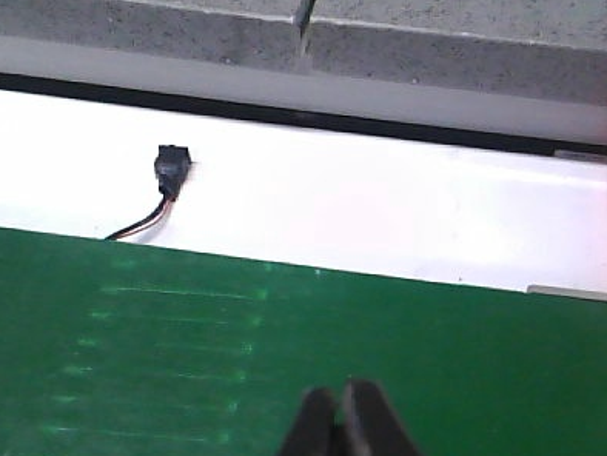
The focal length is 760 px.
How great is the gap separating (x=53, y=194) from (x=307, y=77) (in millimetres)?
186

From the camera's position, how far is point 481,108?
509 mm

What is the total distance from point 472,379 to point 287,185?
219 mm

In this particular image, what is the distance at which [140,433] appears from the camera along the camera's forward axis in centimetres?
32.1

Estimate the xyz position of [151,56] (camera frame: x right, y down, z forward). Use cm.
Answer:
(-10.4, -11.8, 53.2)

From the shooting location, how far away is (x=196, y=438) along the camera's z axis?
319 mm

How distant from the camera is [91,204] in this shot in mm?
503

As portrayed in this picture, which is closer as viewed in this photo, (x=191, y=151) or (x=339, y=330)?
(x=339, y=330)

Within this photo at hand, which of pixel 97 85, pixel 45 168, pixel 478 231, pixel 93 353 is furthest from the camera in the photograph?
pixel 97 85

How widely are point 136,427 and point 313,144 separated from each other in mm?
267

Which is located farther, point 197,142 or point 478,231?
point 197,142

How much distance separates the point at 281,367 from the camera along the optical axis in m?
0.339

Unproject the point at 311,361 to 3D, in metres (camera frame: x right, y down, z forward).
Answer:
(0.004, 0.060, 0.340)

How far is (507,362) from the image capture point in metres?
0.336

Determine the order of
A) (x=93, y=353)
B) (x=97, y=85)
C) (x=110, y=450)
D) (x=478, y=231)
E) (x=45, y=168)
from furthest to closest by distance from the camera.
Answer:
(x=97, y=85) > (x=45, y=168) > (x=478, y=231) > (x=93, y=353) > (x=110, y=450)

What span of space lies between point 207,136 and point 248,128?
3.0 cm

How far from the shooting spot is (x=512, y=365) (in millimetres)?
335

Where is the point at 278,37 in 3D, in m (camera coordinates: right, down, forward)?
(-0.016, -0.119, 0.479)

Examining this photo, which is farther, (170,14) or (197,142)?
(197,142)

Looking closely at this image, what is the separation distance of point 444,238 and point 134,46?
0.240m

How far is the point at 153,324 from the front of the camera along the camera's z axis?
35.6cm

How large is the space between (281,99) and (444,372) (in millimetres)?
272

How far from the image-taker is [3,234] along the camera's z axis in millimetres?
394
